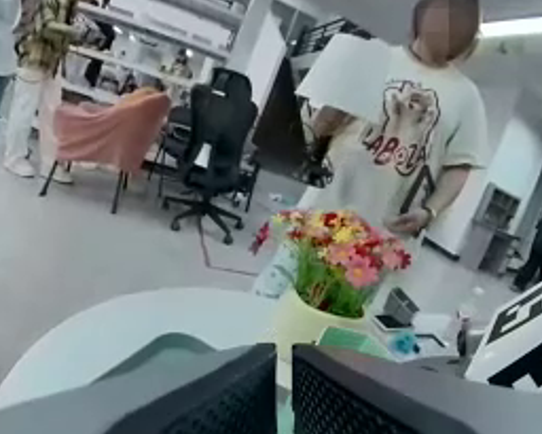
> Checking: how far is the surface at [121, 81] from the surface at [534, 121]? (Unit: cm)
about 564.7 cm
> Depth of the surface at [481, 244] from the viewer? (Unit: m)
about 3.974 m
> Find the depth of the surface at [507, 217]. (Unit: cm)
about 421.0 cm
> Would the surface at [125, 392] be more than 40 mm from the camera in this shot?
yes
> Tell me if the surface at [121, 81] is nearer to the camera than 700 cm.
yes
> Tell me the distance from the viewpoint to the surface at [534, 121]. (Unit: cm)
about 377.3 cm
